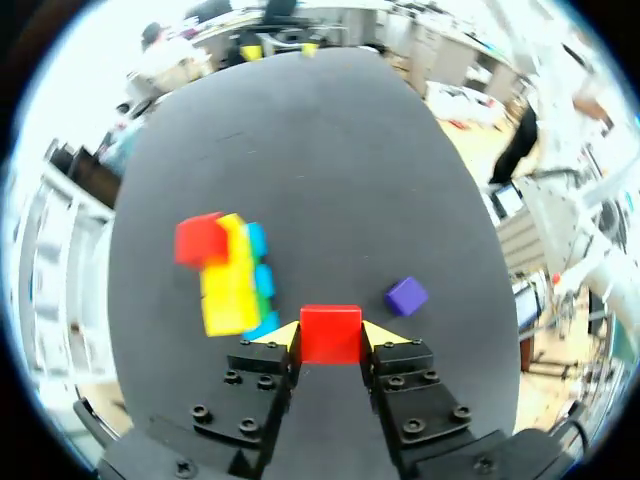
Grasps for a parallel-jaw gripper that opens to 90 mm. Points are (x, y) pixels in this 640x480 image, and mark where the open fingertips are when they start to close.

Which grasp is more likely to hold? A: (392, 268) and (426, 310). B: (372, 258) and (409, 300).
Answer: A

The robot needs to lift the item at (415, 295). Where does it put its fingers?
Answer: [[383, 313], [418, 281]]

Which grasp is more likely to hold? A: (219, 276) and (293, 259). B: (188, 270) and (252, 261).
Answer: B

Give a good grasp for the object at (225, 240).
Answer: [[182, 276], [261, 266]]

